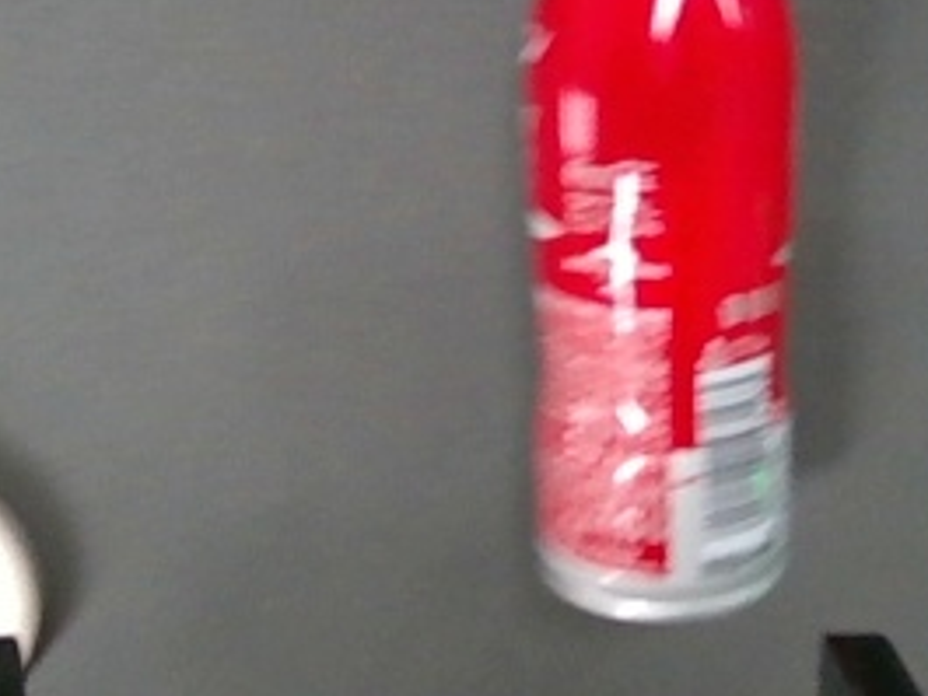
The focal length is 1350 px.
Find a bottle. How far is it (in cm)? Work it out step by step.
Pixel: (660, 40)
Edges: (523, 118), (793, 118)
Size in the image = 793 - 523 = 270 px
True size ≈ 4.9 cm
Depth = focal length * true size / size in the image = 1350 * 4.9 / 270 = 24.5 cm
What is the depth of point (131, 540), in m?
0.310
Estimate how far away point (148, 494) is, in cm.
30.7
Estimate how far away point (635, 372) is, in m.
0.237
